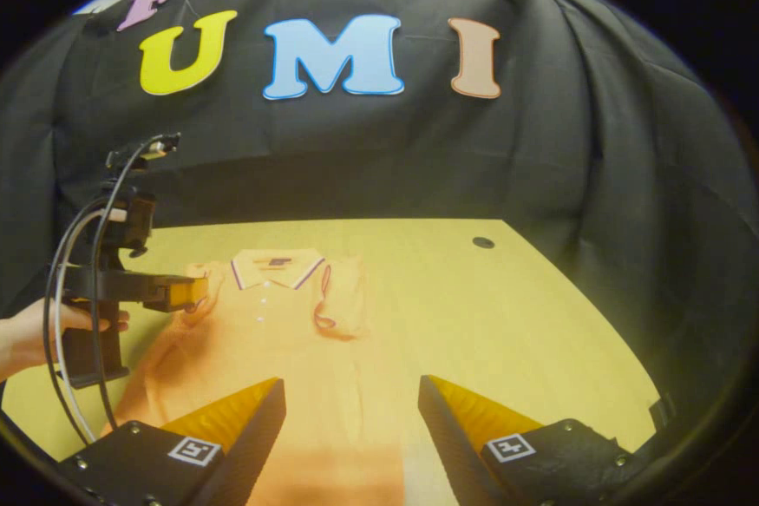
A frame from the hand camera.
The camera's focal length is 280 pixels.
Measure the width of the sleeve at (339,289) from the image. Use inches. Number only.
2.9

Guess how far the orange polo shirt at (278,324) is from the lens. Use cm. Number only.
36.3

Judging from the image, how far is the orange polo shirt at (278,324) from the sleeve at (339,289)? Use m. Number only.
0.108

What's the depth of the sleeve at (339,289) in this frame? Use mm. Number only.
409

